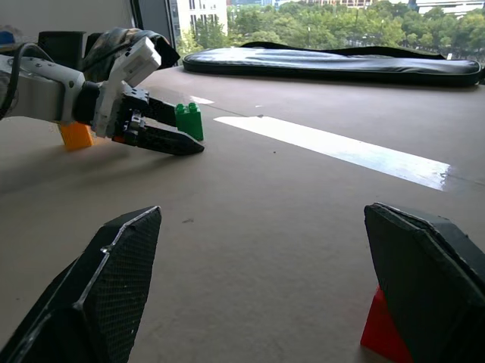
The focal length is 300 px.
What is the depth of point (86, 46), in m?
0.961
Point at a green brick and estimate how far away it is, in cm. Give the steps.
Position in the image: (187, 115)
Endpoints: (176, 123), (201, 121)
Size in the image = √((201 - 176)² + (123 - 121)²) = 25 px
Real size ≈ 3.0 cm
Distance = focal length × real size / size in the image = 300 × 3.0 / 25 = 36.0 cm
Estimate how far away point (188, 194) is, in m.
0.278
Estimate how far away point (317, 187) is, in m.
0.272
